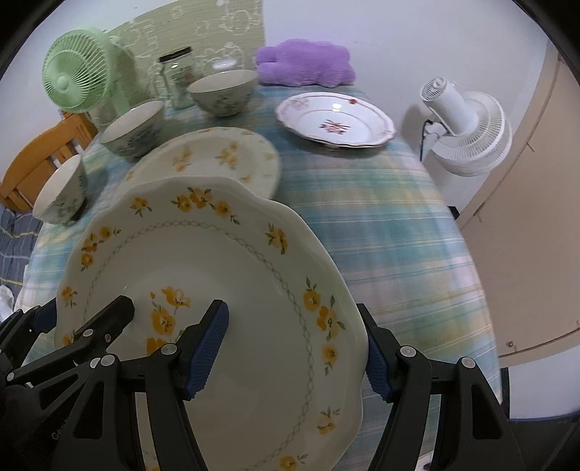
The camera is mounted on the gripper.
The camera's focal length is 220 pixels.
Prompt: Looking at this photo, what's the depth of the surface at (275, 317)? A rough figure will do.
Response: Around 111 millimeters

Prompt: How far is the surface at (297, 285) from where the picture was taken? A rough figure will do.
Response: Around 106 millimeters

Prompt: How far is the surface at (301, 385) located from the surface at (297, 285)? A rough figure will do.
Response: Around 51 millimeters

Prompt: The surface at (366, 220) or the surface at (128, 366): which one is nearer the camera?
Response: The surface at (128, 366)

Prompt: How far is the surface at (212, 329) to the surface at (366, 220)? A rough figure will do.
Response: Around 183 millimeters

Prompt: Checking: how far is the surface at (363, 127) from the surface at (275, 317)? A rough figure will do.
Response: Around 322 millimeters

